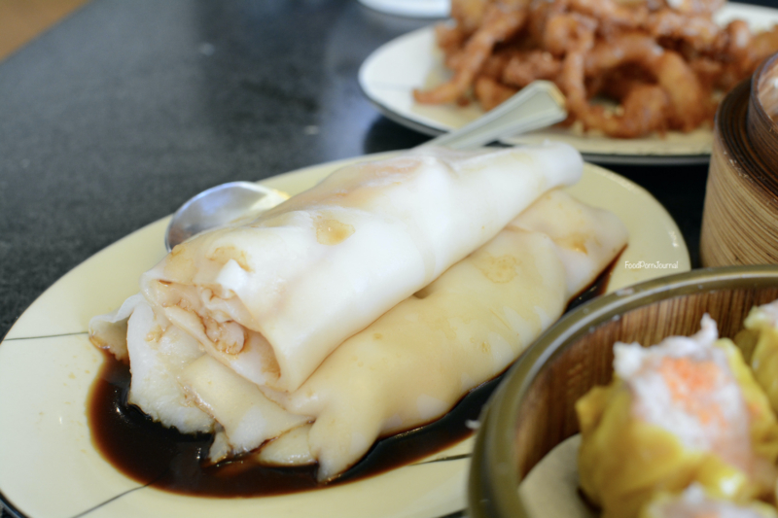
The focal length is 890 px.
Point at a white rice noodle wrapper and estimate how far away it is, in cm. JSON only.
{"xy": [343, 252], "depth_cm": 23.9}
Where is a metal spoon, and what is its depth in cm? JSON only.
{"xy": [468, 136], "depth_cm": 34.5}
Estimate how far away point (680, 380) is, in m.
0.158
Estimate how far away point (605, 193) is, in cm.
31.1
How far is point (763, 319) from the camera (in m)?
0.170
